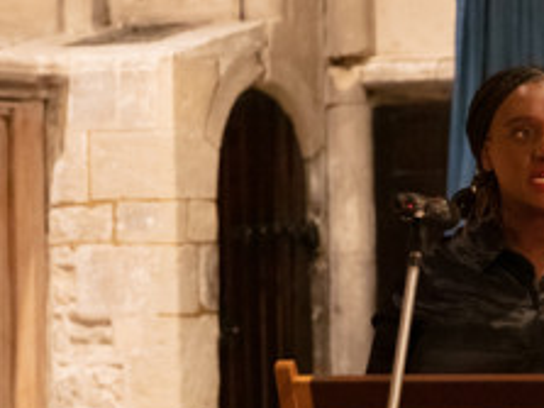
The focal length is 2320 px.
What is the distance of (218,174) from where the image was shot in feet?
27.2

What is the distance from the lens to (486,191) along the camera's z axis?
3690mm

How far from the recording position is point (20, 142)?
7.94m

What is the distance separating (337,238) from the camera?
8702 millimetres

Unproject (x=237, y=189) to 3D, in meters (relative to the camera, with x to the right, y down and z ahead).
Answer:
(-0.12, -0.05, 8.39)

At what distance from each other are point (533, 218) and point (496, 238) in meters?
0.08

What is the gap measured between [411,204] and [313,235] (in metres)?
5.39

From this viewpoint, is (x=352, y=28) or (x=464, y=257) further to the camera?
(x=352, y=28)

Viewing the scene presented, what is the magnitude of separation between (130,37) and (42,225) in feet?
2.41

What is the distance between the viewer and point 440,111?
339 inches

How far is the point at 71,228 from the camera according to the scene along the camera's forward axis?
26.2 ft

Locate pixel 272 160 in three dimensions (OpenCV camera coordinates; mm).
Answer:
(0, -162, 8581)

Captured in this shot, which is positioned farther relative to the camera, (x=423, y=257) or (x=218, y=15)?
(x=218, y=15)

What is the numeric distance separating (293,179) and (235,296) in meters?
0.60

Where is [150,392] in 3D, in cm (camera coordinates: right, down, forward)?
(-41, 64, 786)

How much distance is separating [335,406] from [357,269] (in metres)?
5.36

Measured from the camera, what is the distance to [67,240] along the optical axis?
26.2 feet

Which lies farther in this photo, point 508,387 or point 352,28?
point 352,28

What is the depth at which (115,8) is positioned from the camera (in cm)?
839

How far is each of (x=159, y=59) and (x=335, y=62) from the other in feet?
3.54

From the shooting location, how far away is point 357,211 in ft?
28.4
